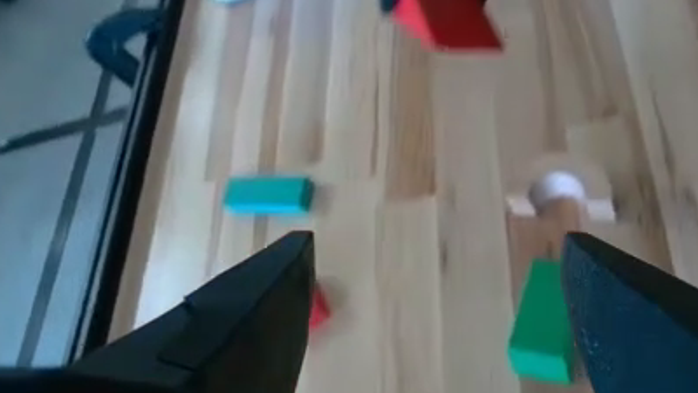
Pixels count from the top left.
hmm, the green block located at (541, 343)... left of my hand or right? Format: JSON -> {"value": "right"}
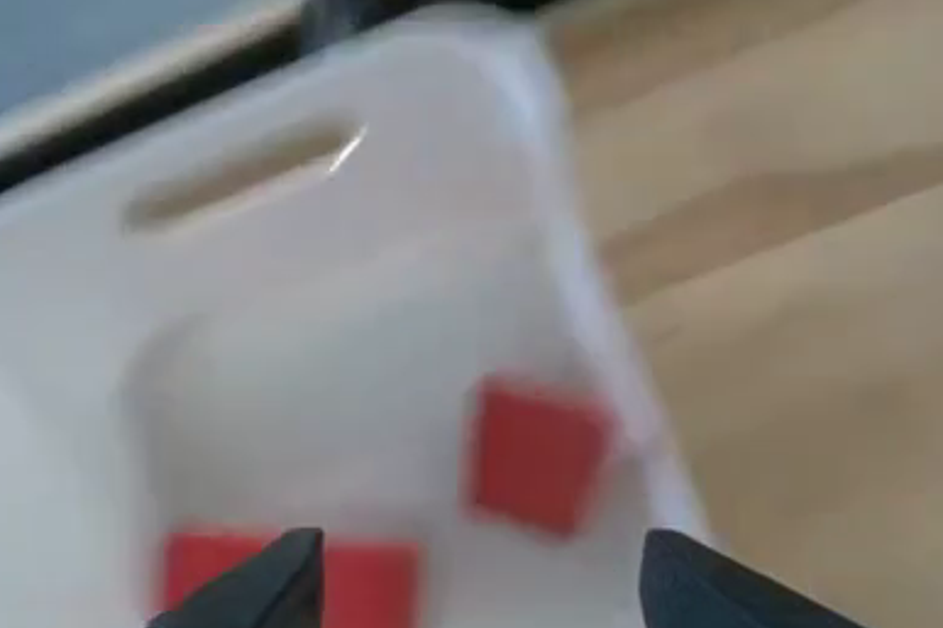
hmm, the red block located at (541, 428)... left of my hand or right? Format: JSON -> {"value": "right"}
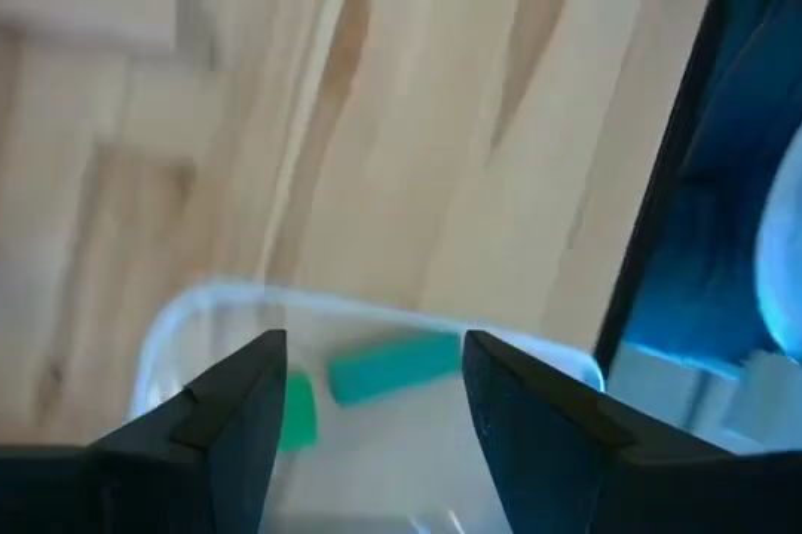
hmm, the green block located at (392, 365)... left of my hand or right? Format: JSON -> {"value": "right"}
